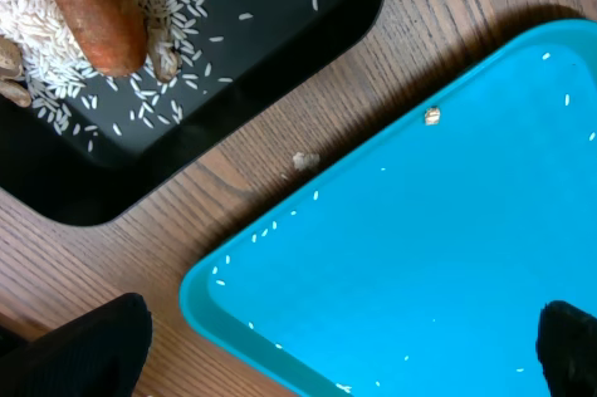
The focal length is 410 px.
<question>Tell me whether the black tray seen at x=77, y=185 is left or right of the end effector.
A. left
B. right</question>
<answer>A</answer>
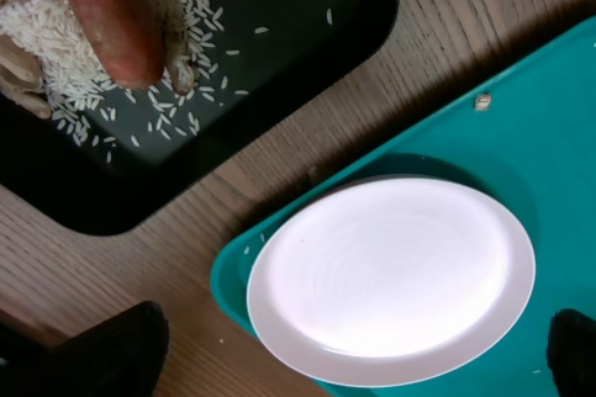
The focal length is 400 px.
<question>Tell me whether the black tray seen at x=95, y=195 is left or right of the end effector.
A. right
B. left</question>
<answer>B</answer>
